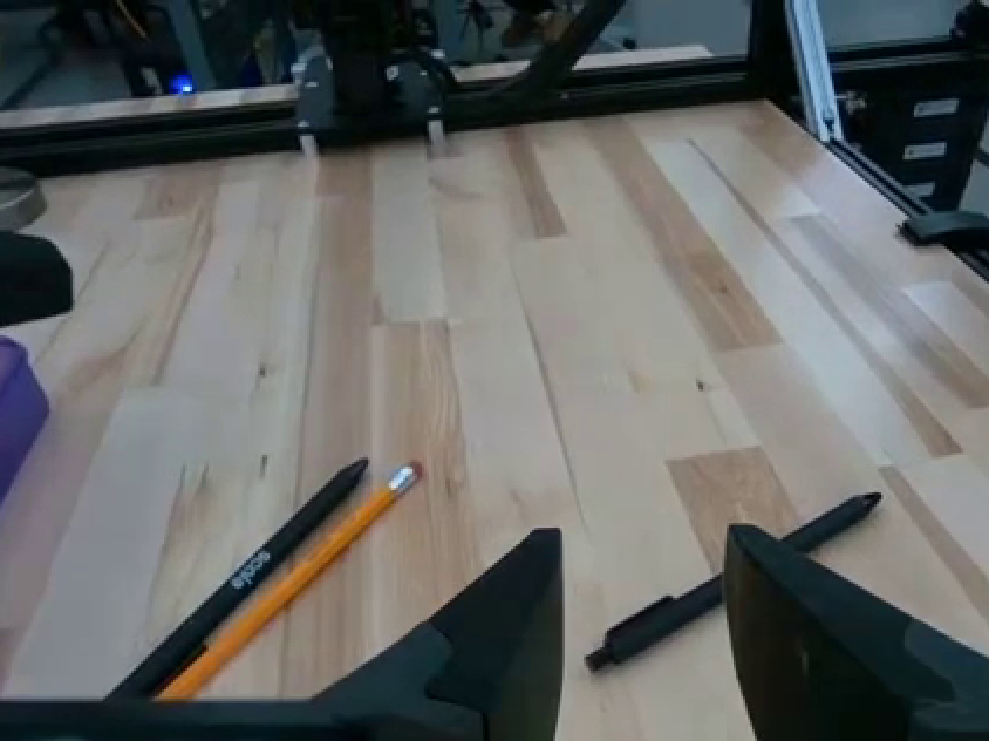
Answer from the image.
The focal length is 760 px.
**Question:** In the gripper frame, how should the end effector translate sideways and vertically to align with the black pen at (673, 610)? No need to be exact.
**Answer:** 2 cm to the right, 10 cm down

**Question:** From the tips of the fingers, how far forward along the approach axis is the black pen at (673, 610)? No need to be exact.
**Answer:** 14 cm

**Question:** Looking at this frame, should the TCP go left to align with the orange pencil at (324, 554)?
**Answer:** Yes

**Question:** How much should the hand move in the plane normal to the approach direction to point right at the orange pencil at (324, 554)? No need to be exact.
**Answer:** 11 cm to the left, 10 cm down

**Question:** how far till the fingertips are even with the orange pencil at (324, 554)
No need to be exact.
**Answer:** 17 cm

